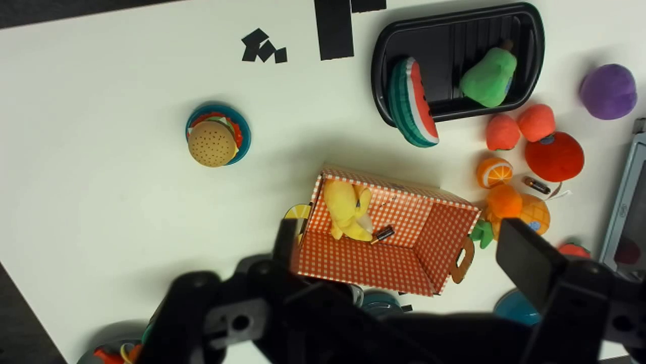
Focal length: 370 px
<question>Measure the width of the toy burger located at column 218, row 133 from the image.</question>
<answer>95 millimeters</answer>
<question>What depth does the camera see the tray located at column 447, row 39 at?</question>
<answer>548 millimeters</answer>
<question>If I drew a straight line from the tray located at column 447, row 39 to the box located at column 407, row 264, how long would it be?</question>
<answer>385 millimeters</answer>
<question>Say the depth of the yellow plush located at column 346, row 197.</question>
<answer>587 millimeters</answer>
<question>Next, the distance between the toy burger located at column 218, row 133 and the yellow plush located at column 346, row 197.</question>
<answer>216 millimeters</answer>
